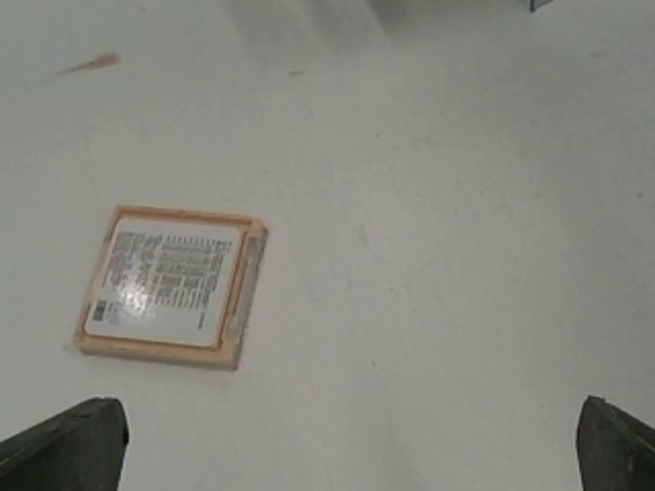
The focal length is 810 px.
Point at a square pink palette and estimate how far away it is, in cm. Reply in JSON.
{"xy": [168, 285], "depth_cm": 35.0}
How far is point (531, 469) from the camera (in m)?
0.318
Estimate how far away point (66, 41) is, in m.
0.424
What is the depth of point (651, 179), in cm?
36.8
